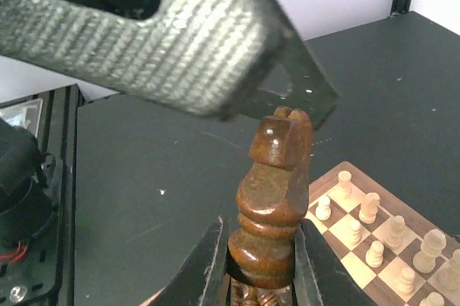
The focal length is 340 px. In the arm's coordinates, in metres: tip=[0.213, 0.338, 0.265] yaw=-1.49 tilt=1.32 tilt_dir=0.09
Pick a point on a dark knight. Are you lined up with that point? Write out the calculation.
Dark knight: pixel (271, 207)
Where the gripper would land if lowered straight down: (259, 239)
Error right in the image ≈ 0.004 m
Error up in the image ≈ -0.011 m (measured in the arm's xy plane; from this camera angle, the point appears above the landing spot)
Image right, in the arm's axes = (cos(yaw), sin(yaw)) = (cos(-1.49), sin(-1.49)) = (0.081, -0.997)
Image up, in the arm's axes = (-sin(yaw), cos(yaw)) = (0.997, 0.081)
Move = error right × image right + error up × image up = 0.004 × (0.081, -0.997) + (-0.011) × (0.997, 0.081) = (-0.011, -0.005) m
New position = tip + move = (0.213, 0.338) + (-0.011, -0.005) = (0.202, 0.333) m
Distance to move = √((-0.011)² + (-0.005)²) = 0.012 m
Lined up (within 0.02 m)? 0.012 < 0.02, so yes
